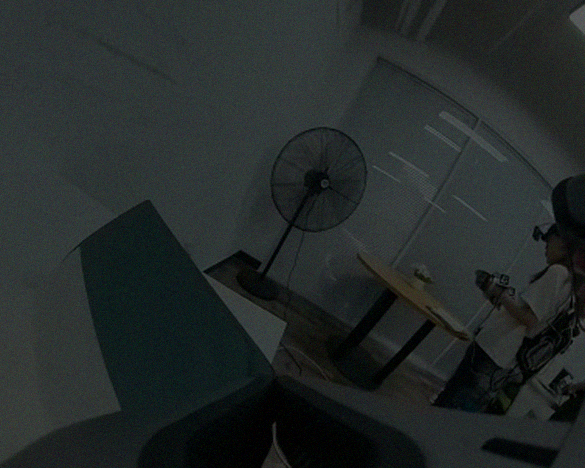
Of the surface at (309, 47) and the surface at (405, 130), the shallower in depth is the surface at (309, 47).
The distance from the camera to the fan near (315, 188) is 1.82 m.
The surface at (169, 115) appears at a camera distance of 0.66 m.
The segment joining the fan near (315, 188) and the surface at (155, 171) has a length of 1.28 m.
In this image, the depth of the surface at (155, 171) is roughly 0.73 m.
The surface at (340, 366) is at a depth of 1.59 m.
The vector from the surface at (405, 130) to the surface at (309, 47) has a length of 1.20 m.
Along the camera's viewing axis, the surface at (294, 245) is 2.32 m out.
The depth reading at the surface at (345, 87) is 2.01 m.
